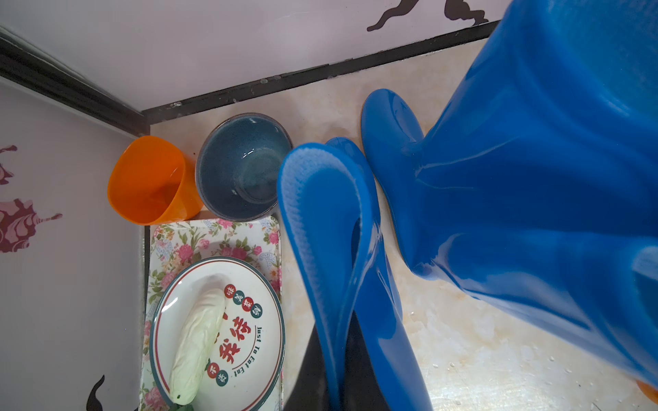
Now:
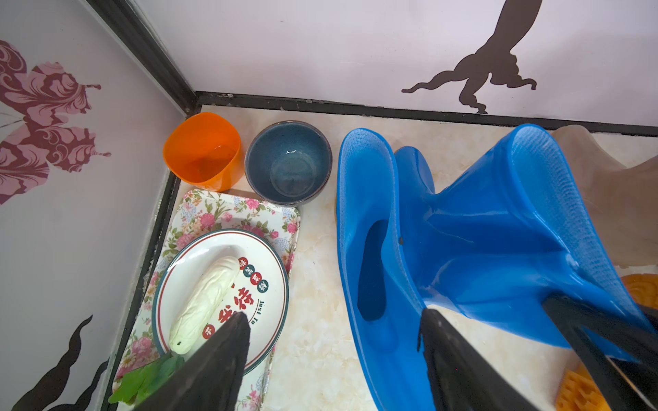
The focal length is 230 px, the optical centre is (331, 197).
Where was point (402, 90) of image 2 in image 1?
[368, 29]
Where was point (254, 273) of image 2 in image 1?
[244, 299]
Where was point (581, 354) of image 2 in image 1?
moved
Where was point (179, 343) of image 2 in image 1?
[179, 396]
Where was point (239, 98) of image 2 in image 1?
[188, 104]
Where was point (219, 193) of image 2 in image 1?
[188, 221]
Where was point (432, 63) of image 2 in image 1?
out of view
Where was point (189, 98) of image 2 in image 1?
[135, 122]
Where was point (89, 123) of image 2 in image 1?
[18, 192]
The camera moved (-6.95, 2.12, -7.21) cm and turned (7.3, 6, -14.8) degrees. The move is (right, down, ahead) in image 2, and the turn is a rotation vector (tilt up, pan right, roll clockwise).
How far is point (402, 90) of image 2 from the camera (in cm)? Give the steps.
Match in image 1: (368, 29)
Lens distortion: small, but non-square pixels can throw off triangulation
Estimated depth ≈ 46.3 cm
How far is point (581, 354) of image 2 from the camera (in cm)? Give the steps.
Match in image 1: it moved, so can't triangulate
Estimated depth ≈ 13.6 cm
